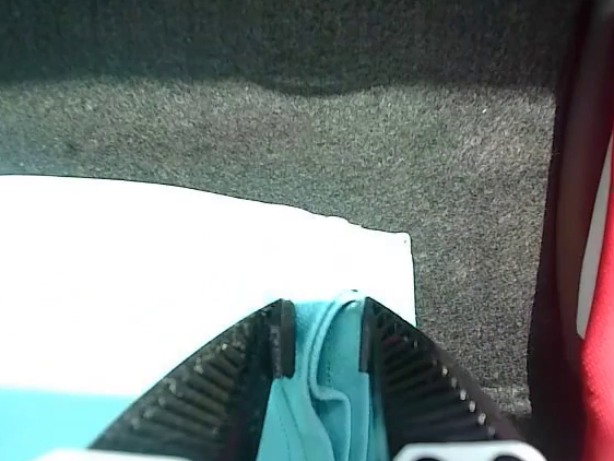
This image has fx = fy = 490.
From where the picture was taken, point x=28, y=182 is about 0.180 meters away.
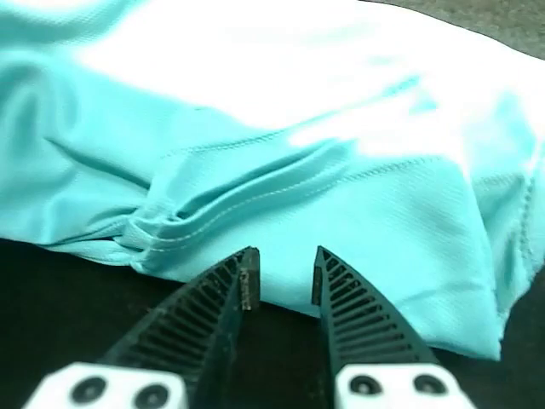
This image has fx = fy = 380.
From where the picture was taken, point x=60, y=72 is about 0.161 meters away.
